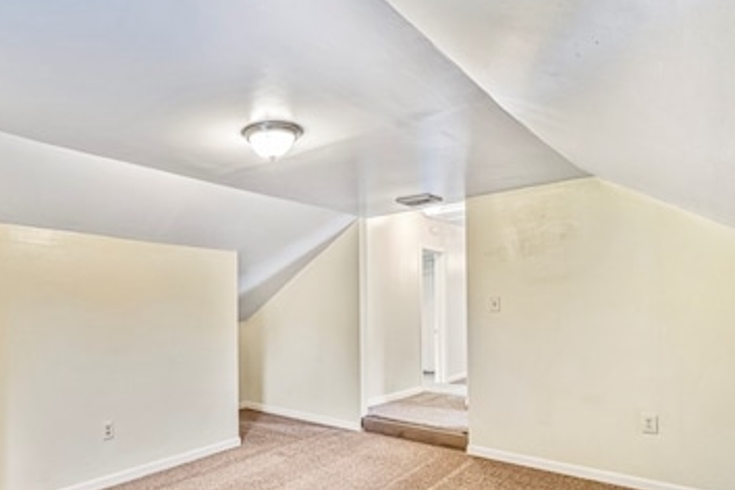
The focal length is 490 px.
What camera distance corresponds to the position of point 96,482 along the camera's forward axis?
2766mm

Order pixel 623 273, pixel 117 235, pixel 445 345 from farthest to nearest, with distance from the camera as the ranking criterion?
1. pixel 445 345
2. pixel 623 273
3. pixel 117 235

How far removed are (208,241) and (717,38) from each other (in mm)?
3188

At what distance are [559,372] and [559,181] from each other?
133 cm

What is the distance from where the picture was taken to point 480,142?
2911mm

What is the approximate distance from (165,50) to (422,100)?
1.08 m

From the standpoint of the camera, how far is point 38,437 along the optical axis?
250 cm

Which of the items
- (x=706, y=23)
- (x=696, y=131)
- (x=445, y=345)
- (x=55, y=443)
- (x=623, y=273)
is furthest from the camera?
(x=445, y=345)

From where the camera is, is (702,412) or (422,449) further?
(422,449)

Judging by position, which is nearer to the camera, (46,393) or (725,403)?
(46,393)

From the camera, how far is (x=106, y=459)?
2874 mm

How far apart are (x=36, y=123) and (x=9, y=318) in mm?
1203

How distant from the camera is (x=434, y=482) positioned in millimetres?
3341

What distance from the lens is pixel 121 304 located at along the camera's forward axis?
3139 mm

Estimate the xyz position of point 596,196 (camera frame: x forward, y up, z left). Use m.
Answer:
(3.84, 0.27, -1.44)

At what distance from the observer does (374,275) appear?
517cm

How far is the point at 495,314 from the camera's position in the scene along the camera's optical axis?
4.09m

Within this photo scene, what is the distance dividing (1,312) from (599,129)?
3100 millimetres

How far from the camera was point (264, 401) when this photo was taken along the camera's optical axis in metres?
5.18

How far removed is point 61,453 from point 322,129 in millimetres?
2480

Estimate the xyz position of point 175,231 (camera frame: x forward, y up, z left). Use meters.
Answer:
(3.44, 0.10, 1.41)

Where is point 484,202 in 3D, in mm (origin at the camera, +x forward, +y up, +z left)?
(4227, 281, -826)

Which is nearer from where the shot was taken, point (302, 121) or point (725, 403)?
point (302, 121)
